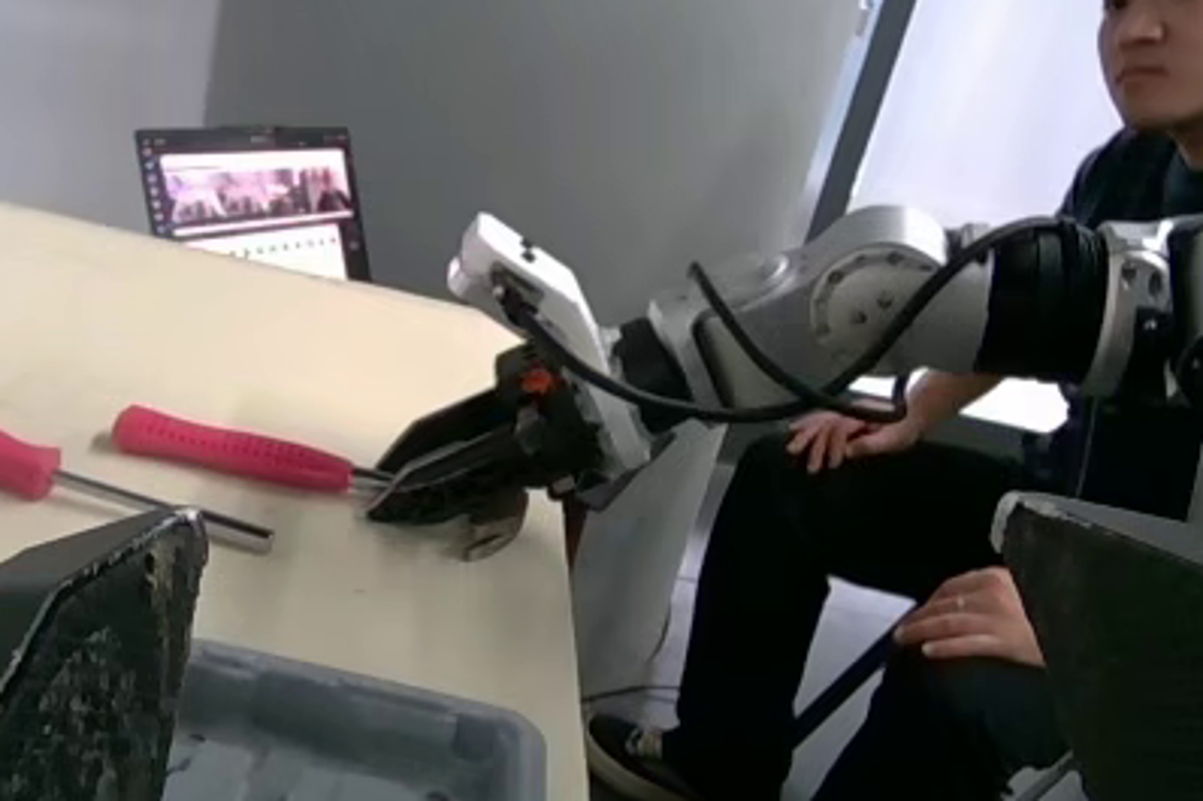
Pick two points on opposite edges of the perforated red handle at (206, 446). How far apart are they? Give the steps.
Physical size ≈ 10.2 cm
Opposite edges: (117, 425), (349, 481)
Size in the image = √((349 − 117)² + (481 − 425)²) = 239 px
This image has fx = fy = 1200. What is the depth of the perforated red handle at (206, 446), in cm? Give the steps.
Distance = focal length × physical size / size in the image = 1200 × 10.2 / 239 = 51.2 cm
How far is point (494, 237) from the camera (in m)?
0.45
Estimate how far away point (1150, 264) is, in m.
0.41
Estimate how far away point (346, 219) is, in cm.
119.4
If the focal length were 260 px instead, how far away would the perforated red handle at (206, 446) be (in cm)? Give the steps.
Distance = focal length × physical size / size in the image = 260 × 10.2 / 239 = 11.1 cm
